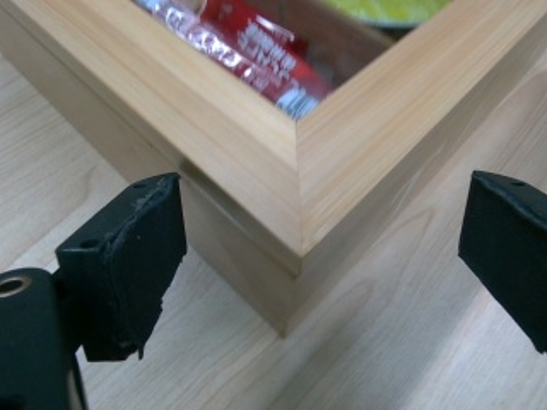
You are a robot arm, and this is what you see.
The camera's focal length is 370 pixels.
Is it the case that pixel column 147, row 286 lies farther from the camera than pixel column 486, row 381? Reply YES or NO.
NO
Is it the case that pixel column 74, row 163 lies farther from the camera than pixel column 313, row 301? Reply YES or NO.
YES
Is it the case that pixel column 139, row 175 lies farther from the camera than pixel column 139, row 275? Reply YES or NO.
YES
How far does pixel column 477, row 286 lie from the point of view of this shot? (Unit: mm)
155mm
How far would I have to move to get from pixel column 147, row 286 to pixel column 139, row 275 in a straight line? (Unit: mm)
5mm
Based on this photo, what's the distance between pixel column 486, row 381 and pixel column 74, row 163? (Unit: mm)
205mm
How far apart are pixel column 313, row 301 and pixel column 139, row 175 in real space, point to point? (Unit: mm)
82mm
